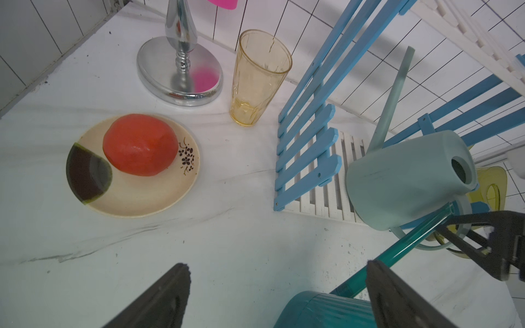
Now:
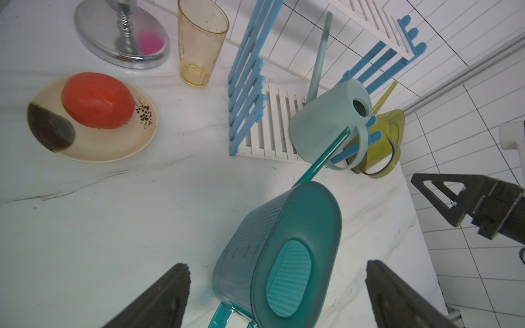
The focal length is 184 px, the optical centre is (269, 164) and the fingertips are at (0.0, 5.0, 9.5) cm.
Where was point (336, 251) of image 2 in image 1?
out of view
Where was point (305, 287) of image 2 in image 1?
out of view
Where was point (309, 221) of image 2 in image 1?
out of view
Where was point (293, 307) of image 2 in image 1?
out of view
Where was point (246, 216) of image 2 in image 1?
[289, 300]
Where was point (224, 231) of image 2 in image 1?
[259, 320]
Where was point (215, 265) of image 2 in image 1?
out of view
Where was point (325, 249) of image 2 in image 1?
out of view
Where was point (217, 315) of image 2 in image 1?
out of view
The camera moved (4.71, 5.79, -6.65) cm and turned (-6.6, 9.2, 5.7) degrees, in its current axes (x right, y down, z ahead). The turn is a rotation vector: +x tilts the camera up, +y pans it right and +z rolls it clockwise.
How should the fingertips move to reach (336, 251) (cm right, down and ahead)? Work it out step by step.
Match in image 1: out of view, so can't triangulate
Depth by eye ~ 22.6 cm
Right of the camera ~ 8.2 cm
Down from the camera ~ 10.0 cm
From the fingertips = (right, down, depth) - fingertips = (8.2, 10.0, 22.6) - (0.0, 5.0, 9.5) = (8.2, 5.0, 13.1) cm
Is that point where the fingertips would close? no
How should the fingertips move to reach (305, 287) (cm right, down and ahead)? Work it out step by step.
Match in image 1: out of view, so can't triangulate
Depth by eye ~ 21.1 cm
Right of the camera ~ 4.0 cm
Down from the camera ~ 13.3 cm
From the fingertips = (right, down, depth) - fingertips = (4.0, 13.3, 21.1) - (0.0, 5.0, 9.5) = (4.0, 8.3, 11.6) cm
Is that point where the fingertips would close? no
